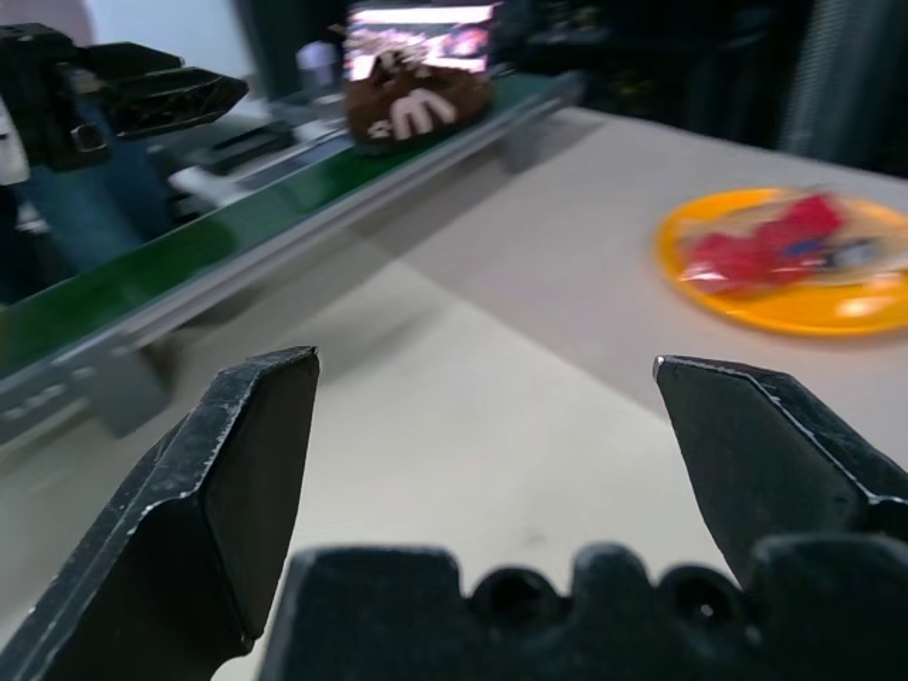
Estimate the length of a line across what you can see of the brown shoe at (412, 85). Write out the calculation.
True span ≈ 7.6 cm
Edges: (402, 53), (430, 138)
Apparent span = √((430 - 402)² + (138 - 53)²) = 89 px
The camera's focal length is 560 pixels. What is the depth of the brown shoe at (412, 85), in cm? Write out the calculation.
Depth = focal length · true span / apparent span = 560 · 7.6 / 89 = 47.8 cm
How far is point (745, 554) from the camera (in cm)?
7.6
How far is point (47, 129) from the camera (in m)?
0.269
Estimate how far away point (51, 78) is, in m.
0.263
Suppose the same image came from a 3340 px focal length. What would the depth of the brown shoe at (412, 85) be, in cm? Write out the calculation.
Depth = focal length · true span / apparent span = 3340 · 7.6 / 89 = 285.2 cm
